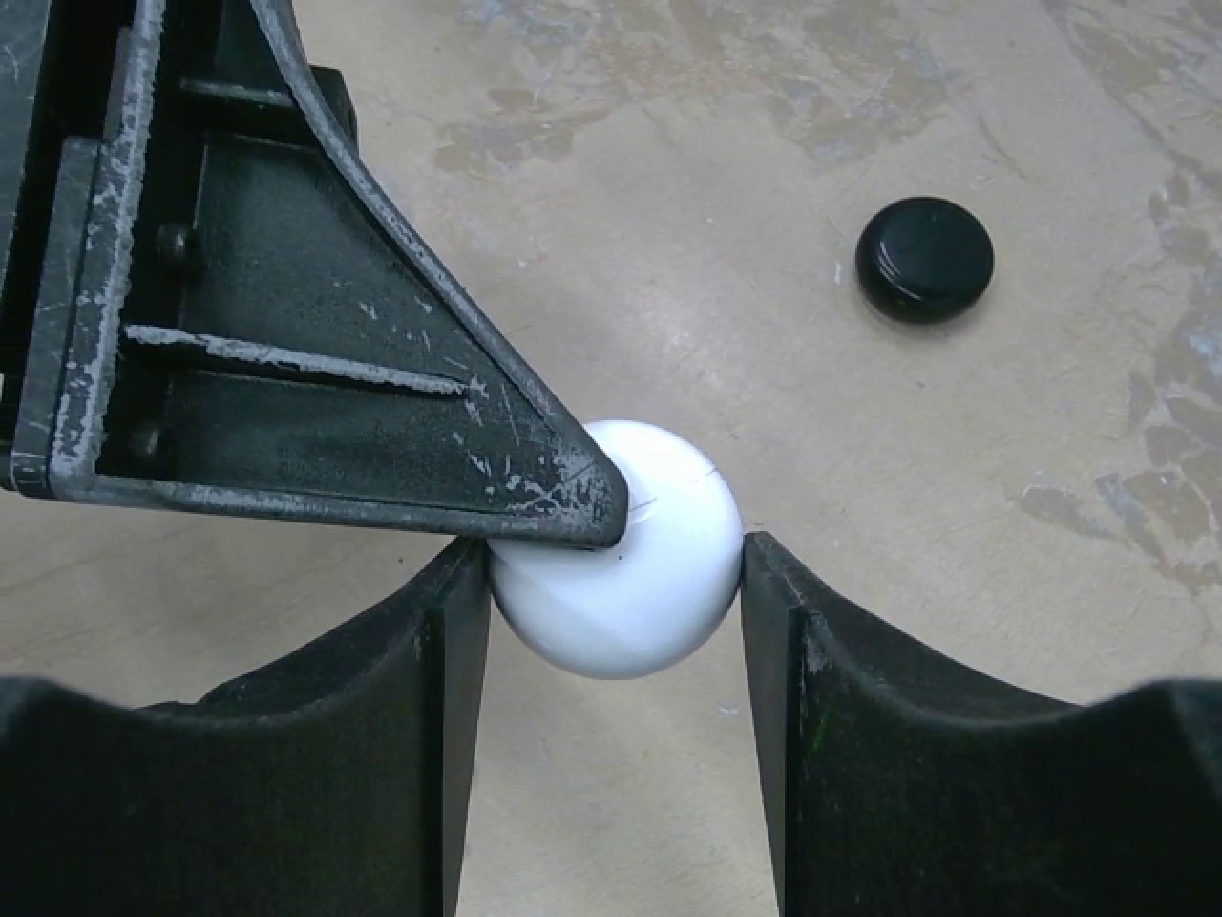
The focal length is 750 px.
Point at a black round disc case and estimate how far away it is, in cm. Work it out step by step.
Location: (923, 253)
Edge pixels: (856, 259), (993, 259)
Apparent size = 993 - 856 = 137 px
Physical size ~ 4.8 cm
Depth = focal length * physical size / apparent size = 750 * 4.8 / 137 = 26.3 cm
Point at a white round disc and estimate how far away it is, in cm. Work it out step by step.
Location: (625, 610)
Edge pixels: (544, 658), (707, 459)
Apparent size = sqrt((707 - 544)**2 + (658 - 459)**2) = 257 px
Physical size ~ 4.7 cm
Depth = focal length * physical size / apparent size = 750 * 4.7 / 257 = 13.7 cm
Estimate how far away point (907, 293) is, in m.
0.27
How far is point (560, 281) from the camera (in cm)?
29.2
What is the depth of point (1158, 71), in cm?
31.2
